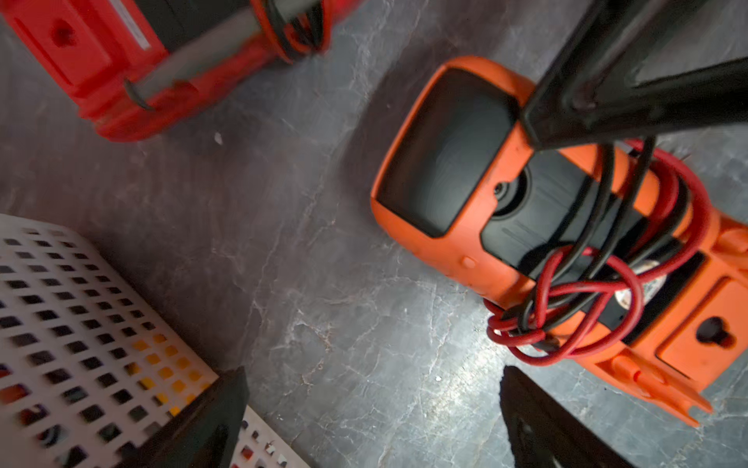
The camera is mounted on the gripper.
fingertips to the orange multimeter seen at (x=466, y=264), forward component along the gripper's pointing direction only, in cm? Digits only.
2.6

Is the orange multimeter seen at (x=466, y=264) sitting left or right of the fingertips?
right

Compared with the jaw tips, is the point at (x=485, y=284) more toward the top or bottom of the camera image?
top

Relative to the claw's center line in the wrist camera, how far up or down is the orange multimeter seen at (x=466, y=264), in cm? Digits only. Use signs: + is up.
3.0

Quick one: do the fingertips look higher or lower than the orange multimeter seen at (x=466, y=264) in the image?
lower

